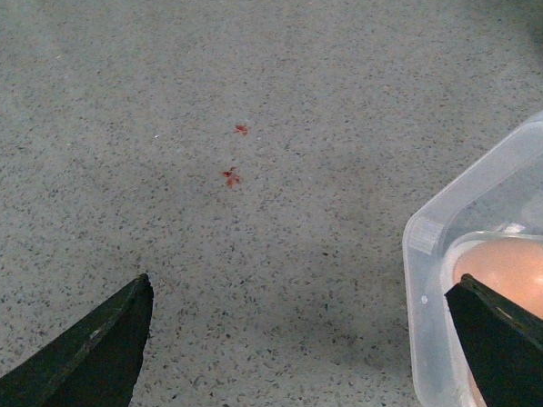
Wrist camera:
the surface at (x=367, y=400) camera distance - 184 mm
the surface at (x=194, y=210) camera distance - 250 mm
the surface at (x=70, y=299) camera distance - 216 mm
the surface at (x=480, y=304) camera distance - 87 mm
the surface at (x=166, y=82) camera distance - 329 mm
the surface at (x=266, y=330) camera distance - 204 mm
